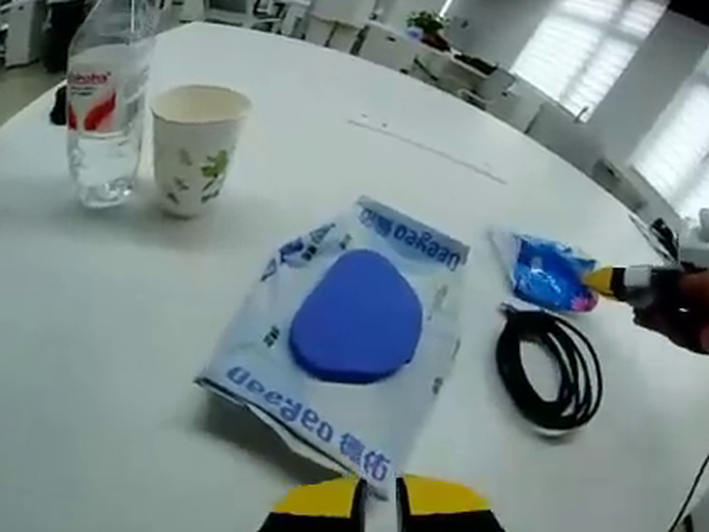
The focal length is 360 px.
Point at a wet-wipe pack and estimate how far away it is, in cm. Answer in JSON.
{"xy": [356, 427], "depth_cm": 17.6}
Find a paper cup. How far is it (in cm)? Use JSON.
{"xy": [186, 151], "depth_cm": 17.6}
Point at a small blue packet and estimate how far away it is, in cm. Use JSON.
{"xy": [547, 270], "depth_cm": 38.0}
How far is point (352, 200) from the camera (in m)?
0.319
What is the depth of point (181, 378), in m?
0.162
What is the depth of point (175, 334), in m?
0.174
